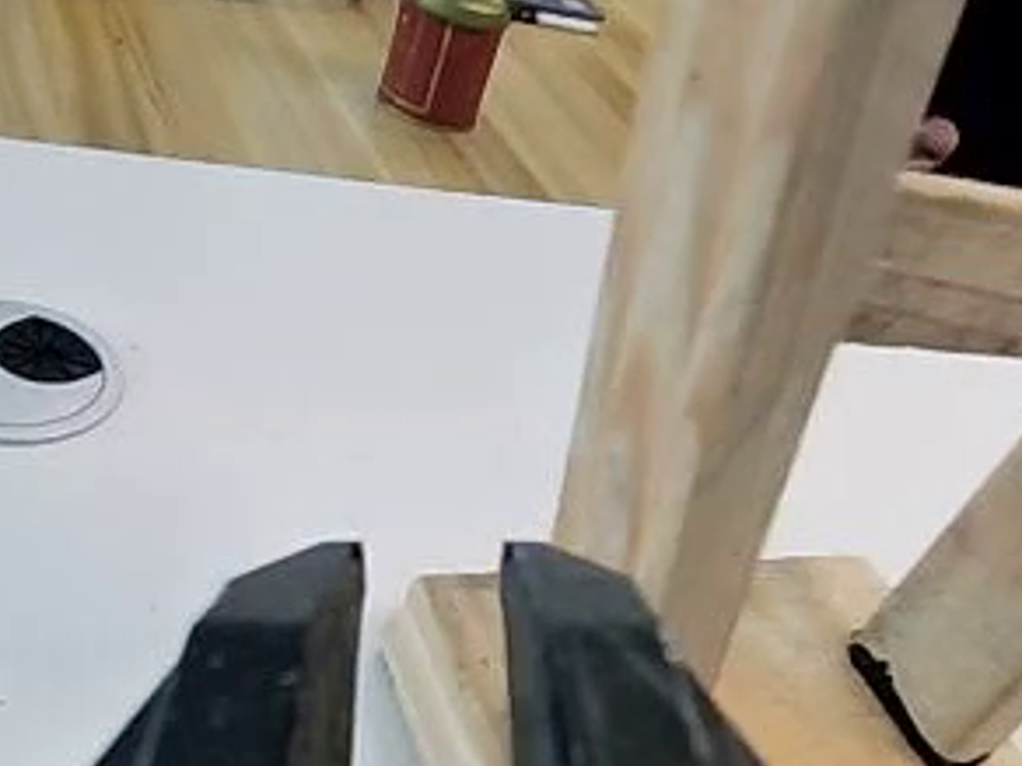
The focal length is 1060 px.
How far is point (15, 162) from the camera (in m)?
0.370
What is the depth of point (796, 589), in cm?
27.4
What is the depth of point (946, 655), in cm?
23.7
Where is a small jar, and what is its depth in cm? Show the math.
Position in the image: (456, 12)
Opposite edges: (401, 18), (494, 48)
Span in the image = √((494 - 401)² + (48 - 18)²) = 98 px
Real span ≈ 4.8 cm
Depth = focal length · real span / span in the image = 1060 · 4.8 / 98 = 51.9 cm
